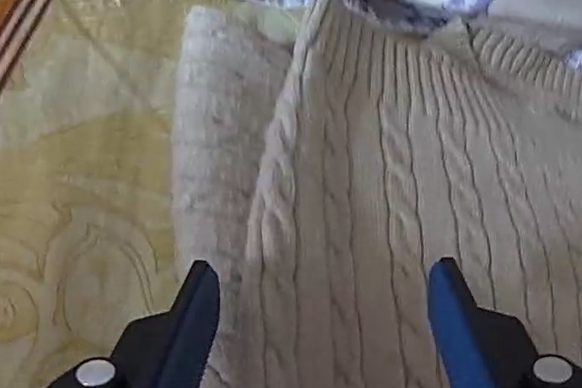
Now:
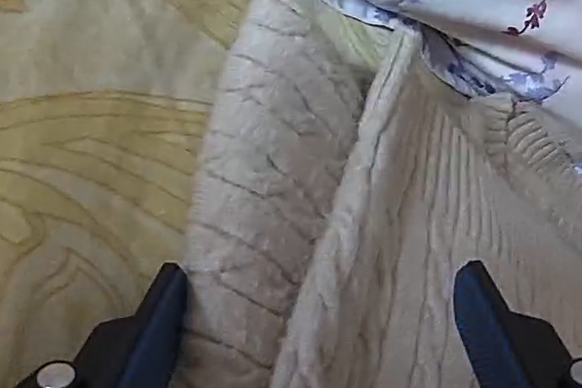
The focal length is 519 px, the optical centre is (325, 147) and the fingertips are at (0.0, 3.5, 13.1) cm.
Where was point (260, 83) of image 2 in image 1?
[199, 73]
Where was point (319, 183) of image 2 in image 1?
[262, 126]
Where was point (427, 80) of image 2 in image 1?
[375, 33]
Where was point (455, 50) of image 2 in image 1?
[398, 1]
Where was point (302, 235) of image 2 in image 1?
[254, 165]
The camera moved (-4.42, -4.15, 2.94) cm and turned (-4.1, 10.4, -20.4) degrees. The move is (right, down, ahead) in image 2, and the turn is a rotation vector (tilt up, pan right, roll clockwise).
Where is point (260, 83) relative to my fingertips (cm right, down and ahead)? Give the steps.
Same point in image 1: (199, 73)
Lens distortion: small
Corrected for the turn = (199, 73) rotated by (4.1, -10.4, 20.4) degrees = (137, -30)
Shift in x = 137 - 260 = -123 px
Pixels from centre = 137 - 325 = -188 px
Depth = (focal length × move right - pixels from centre × move ahead) / shift = (519 × (-4.42) - (-188) × 2.94) / (-123) = (-2293.98 - (-552.72)) / (-123) = -1741.26 / (-123) = 14.2 cm
Right of the camera = (x - centre x) × depth / focal length = (260 - 325) × 14.2 / 519 = -1.8 cm
Down from the camera = (y - centre y) × depth / focal length = (83 - 147) × 14.2 / 519 = -1.8 cm
From the fingertips = (right, down, depth) - fingertips = (-1.8, -1.8, 14.2) - (0.0, 3.5, 13.1) = (-1.8, -5.3, 1.1) cm
If I closed now, would that point be between the fingertips? no
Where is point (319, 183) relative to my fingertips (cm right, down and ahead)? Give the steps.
Same point in image 1: (262, 126)
Lens distortion: small
Corrected for the turn = (262, 126) rotated by (4.1, -10.4, 20.4) degrees = (183, 49)
Shift in x = 183 - 319 = -136 px
Pixels from centre = 183 - 325 = -142 px
Depth = (focal length × move right - pixels from centre × move ahead) / shift = (519 × (-4.42) - (-142) × 2.94) / (-136) = (-2293.98 - (-417.48)) / (-136) = -1876.5 / (-136) = 13.8 cm
Right of the camera = (x - centre x) × depth / focal length = (319 - 325) × 13.8 / 519 = -0.2 cm
Down from the camera = (y - centre y) × depth / focal length = (183 - 147) × 13.8 / 519 = 1.0 cm
From the fingertips = (right, down, depth) - fingertips = (-0.2, 1.0, 13.8) - (0.0, 3.5, 13.1) = (-0.2, -2.5, 0.7) cm
If I closed now, would that point be between the fingertips? no
